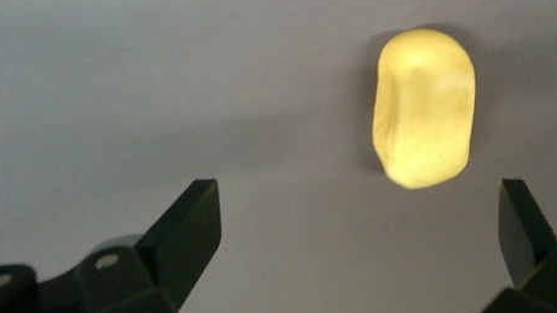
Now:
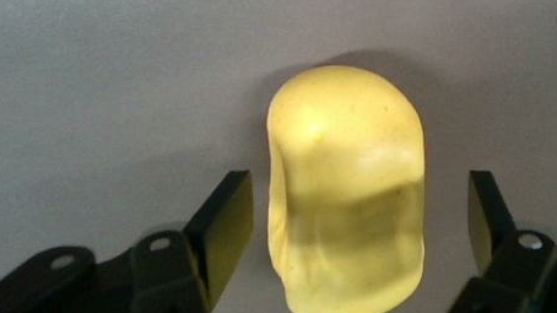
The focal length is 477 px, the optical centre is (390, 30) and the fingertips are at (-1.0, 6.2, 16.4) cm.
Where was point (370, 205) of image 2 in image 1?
[443, 108]
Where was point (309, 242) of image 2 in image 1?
[408, 127]
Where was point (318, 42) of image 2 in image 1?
[409, 16]
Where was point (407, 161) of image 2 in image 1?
[466, 84]
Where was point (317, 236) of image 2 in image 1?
[412, 124]
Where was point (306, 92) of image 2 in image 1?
[408, 41]
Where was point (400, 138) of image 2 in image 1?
[462, 70]
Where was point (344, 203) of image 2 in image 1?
[430, 108]
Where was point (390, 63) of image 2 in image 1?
[454, 31]
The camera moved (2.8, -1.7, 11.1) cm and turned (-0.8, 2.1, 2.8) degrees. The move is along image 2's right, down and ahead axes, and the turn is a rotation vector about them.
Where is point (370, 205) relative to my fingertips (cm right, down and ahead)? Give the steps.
Same point in image 1: (443, 108)
Lens distortion: small
Corrected for the turn = (443, 108) rotated by (0.8, -2.1, -2.8) degrees = (429, 99)
Parallax in y = 99 - 205 = -106 px
Pixels from centre = 99 - 30 = 69 px
Depth = (focal length * move down - pixels from centre * move ahead) / parallax = (477 * (-1.7) - 69 * 11.1) / (-106) = (-810.9 - 765.9) / (-106) = -1576.8 / (-106) = 14.9 cm
Right of the camera = (x - centre x) * depth / focal length = (370 - 390) * 14.9 / 477 = -0.6 cm
Down from the camera = (y - centre y) * depth / focal length = (205 - 30) * 14.9 / 477 = 5.5 cm
Offset = (right, down, depth) - fingertips = (-0.6, 5.5, 14.9) - (-1.0, 6.2, 16.4) = (0.4, -0.7, -1.5) cm
Between the fingers? yes
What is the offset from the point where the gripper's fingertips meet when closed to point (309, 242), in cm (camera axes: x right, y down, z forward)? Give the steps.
Same point in image 1: (408, 127)
Lens distortion: small
Corrected for the turn = (408, 127) rotated by (0.8, -2.1, -2.8) degrees = (395, 119)
Parallax in y = 119 - 242 = -123 px
Pixels from centre = 119 - 30 = 89 px
Depth = (focal length * move down - pixels from centre * move ahead) / parallax = (477 * (-1.7) - 89 * 11.1) / (-123) = (-810.9 - 987.9) / (-123) = -1798.8 / (-123) = 14.6 cm
Right of the camera = (x - centre x) * depth / focal length = (309 - 390) * 14.6 / 477 = -2.5 cm
Down from the camera = (y - centre y) * depth / focal length = (242 - 30) * 14.6 / 477 = 6.5 cm
Offset = (right, down, depth) - fingertips = (-2.5, 6.5, 14.6) - (-1.0, 6.2, 16.4) = (-1.5, 0.3, -1.8) cm
Between the fingers? yes
